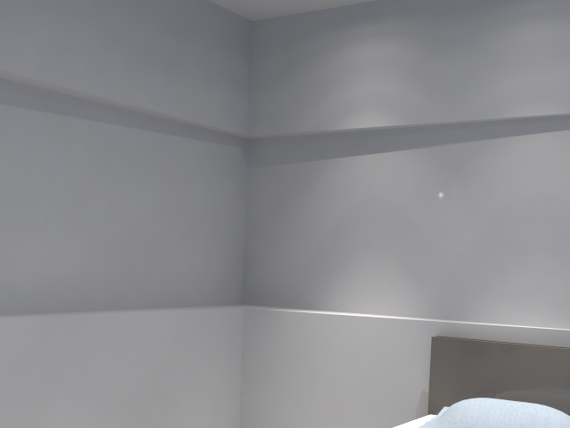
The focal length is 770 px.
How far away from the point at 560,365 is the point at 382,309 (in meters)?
1.13

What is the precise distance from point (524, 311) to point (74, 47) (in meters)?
2.66

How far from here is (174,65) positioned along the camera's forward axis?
14.5ft

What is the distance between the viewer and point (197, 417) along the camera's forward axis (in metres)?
4.41

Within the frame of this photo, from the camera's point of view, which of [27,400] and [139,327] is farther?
[139,327]

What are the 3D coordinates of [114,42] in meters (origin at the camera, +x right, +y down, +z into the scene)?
(-0.88, -0.89, 4.03)

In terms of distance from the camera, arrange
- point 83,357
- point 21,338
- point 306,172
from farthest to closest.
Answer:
point 306,172 > point 83,357 > point 21,338

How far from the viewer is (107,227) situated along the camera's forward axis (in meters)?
4.13

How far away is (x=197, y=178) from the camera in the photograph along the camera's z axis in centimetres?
474

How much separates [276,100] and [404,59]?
0.89m

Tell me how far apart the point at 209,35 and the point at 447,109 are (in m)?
1.50

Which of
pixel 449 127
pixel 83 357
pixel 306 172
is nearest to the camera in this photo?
pixel 83 357

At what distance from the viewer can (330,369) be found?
14.5ft

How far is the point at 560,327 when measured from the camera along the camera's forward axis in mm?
3919

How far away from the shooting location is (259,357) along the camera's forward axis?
466 centimetres

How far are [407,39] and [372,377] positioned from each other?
193 cm

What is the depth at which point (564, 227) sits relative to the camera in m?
3.94

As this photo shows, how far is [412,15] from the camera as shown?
444 centimetres

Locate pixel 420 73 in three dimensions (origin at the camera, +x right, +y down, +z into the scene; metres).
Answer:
(0.77, -0.80, 4.39)

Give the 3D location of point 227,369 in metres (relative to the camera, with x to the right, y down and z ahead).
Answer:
(-0.35, 0.93, 4.61)

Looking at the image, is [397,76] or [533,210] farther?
[397,76]

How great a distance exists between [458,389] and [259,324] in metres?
1.30

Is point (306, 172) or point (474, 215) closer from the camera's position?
point (474, 215)
